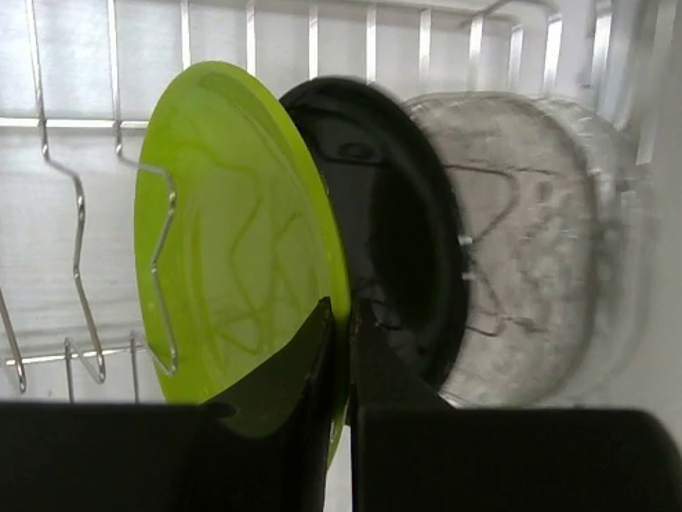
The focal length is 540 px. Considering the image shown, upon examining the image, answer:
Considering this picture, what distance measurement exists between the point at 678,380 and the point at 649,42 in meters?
0.261

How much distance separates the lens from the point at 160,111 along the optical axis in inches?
8.15

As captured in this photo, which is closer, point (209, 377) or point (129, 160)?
point (209, 377)

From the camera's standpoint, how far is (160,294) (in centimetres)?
24.1

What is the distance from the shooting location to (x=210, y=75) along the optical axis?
0.171 meters

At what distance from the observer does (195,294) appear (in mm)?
229

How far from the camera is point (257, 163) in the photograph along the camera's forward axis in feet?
0.597

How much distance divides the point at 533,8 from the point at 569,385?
22.8 centimetres

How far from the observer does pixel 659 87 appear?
15.86 inches

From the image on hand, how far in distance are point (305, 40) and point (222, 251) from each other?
13.5 cm

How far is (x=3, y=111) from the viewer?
25.0 centimetres

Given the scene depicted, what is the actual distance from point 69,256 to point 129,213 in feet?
0.117

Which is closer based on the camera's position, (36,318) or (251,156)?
(251,156)

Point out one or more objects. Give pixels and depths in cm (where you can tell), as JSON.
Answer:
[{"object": "silver wire dish rack", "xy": [57, 122]}, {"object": "black plate", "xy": [402, 222], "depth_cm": 20.3}, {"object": "clear plate", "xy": [533, 258]}, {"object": "yellow-green plate", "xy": [222, 244], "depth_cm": 20.9}]

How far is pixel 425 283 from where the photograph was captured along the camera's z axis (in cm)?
19.9

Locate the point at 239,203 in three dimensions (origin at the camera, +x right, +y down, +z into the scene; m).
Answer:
(-0.036, -0.019, 0.196)

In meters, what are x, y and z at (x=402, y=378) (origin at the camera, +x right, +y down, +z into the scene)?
(0.010, 0.020, 0.090)
